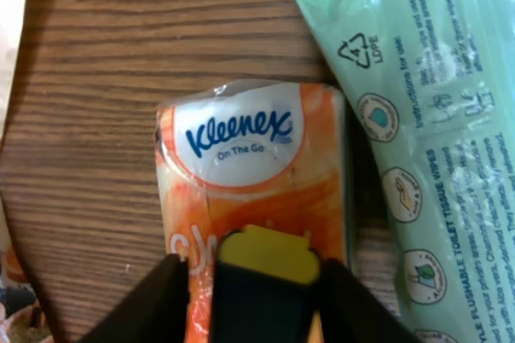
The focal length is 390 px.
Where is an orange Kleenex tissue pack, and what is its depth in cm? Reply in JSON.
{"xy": [250, 138], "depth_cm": 10.0}
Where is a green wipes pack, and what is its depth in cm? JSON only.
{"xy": [481, 39], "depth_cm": 9.1}
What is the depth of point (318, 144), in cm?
9.6
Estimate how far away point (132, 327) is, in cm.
6.0
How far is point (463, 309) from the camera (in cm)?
8.9
